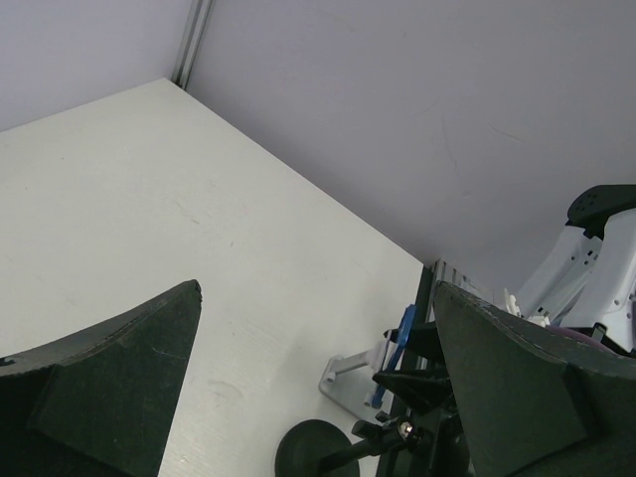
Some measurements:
Point to a stand.
(350,376)
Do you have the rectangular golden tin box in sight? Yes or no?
no
